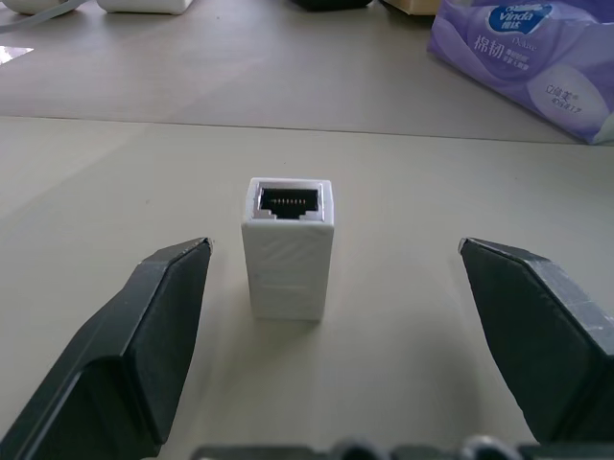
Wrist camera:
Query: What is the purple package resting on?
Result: The pale table surface
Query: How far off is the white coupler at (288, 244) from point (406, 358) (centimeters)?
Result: The distance from point (406, 358) to the white coupler at (288, 244) is 4.4 centimetres.
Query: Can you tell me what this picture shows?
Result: A small white block with a network-style socket on top stands on a pale table between two dark gripper fingers, with a purple package and a few other items behind it.
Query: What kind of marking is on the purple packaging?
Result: White printed lettering and a blue logo
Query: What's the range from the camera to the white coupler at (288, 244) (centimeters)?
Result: The white coupler at (288, 244) appears at a camera distance of 8.9 centimetres.
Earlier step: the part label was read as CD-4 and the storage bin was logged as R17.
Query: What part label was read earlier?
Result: CD-4
